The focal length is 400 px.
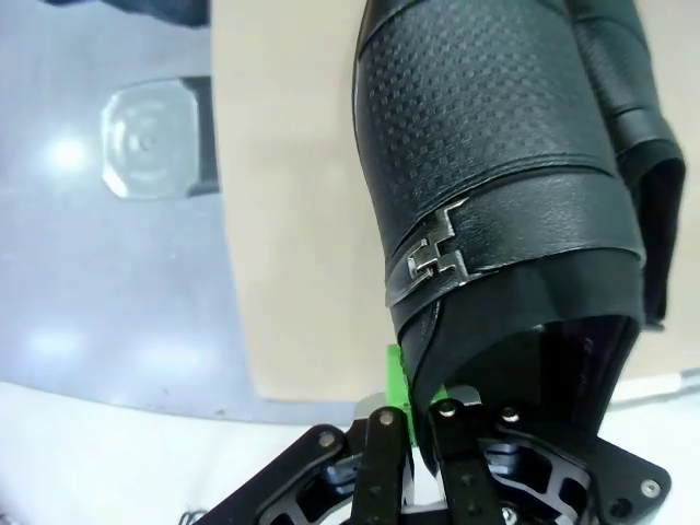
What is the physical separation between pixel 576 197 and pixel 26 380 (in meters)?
2.46

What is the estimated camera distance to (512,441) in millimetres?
95

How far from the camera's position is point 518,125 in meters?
0.10

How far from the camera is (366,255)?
0.972 ft

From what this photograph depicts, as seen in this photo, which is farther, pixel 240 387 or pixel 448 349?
pixel 240 387

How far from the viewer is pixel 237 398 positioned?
151.6 centimetres

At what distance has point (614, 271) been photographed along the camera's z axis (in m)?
0.09

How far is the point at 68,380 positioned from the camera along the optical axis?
61.48 inches

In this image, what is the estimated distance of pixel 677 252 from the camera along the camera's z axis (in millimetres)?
284

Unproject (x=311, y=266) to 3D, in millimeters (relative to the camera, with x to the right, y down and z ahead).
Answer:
(-31, -2, 301)

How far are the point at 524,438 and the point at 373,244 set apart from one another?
21.2cm

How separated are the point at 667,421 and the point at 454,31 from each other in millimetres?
1726

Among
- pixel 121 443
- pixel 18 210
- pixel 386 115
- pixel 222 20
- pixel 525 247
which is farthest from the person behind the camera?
pixel 121 443

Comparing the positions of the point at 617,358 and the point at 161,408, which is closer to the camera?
the point at 617,358

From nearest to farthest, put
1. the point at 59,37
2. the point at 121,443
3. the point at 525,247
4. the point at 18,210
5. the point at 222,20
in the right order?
the point at 525,247 → the point at 222,20 → the point at 59,37 → the point at 18,210 → the point at 121,443

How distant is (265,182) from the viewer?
11.00 inches

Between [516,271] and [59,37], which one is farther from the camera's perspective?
[59,37]

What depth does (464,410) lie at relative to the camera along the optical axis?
111 millimetres

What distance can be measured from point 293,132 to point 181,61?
1080 mm

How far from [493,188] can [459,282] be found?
0.090 feet

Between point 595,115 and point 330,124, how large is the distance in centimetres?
19.0

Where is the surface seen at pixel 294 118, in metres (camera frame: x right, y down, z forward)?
(-0.040, -0.105, 0.263)

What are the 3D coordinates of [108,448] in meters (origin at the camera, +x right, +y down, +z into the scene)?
(-1.288, 0.953, 1.676)
